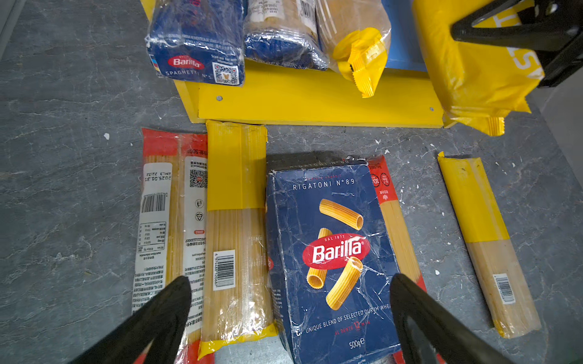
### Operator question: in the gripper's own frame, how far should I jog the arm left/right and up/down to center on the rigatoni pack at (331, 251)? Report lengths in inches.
The gripper should go 2.0 inches right and 3.8 inches down.

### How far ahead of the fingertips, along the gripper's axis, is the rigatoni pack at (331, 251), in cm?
About 11.6 centimeters.

